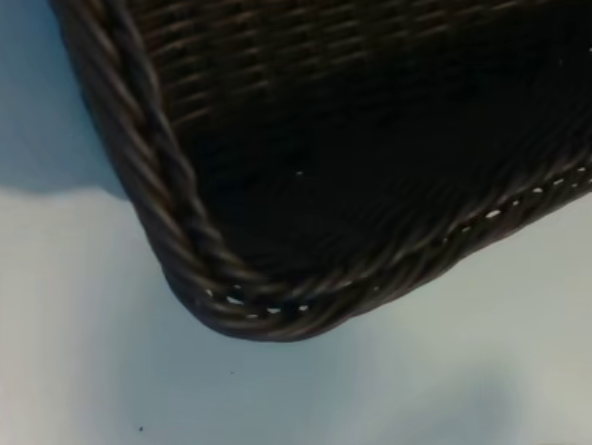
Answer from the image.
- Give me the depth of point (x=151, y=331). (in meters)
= 0.271
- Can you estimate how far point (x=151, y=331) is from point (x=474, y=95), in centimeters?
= 15.1
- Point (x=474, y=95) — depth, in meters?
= 0.312
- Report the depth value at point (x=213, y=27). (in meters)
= 0.263
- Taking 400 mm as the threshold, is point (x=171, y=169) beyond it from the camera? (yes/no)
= no
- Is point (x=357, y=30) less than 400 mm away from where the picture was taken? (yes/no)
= yes
